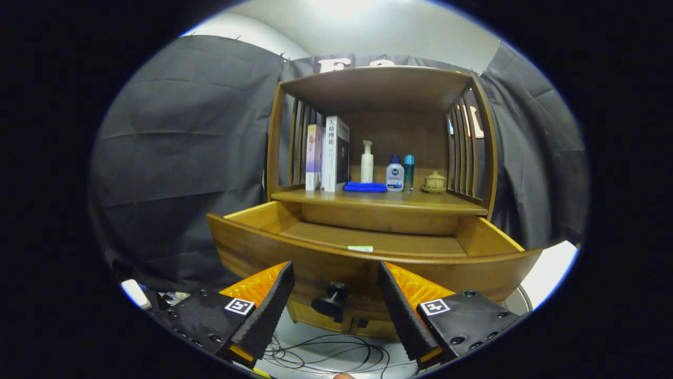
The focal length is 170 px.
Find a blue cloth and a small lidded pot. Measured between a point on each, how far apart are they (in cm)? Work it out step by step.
Blue cloth: pixel (365, 186), depth ≈ 53.6 cm
Small lidded pot: pixel (435, 182), depth ≈ 50.9 cm
Offset across the image ≈ 23.6 cm
Depth offset = 53.6 − 50.9 = 2.7 cm
Total distance = √(offset across the image² + depth offset²) = √(23.6² + 2.7²) = 23.8 cm
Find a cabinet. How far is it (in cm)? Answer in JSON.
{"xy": [378, 158], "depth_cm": 66.7}
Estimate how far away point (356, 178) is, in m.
0.702
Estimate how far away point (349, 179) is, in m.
0.685
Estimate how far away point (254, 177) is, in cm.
89.9
